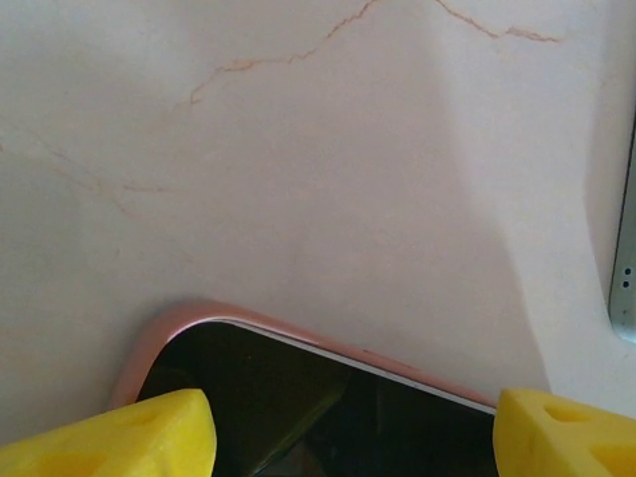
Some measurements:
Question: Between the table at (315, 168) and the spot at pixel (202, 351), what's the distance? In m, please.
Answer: 0.048 m

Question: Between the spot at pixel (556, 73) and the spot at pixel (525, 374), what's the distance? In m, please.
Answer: 0.097 m

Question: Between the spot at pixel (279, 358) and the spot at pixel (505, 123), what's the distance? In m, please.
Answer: 0.098 m

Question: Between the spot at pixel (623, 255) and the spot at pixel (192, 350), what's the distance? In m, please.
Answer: 0.157 m

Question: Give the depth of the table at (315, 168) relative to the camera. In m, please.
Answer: 0.122 m

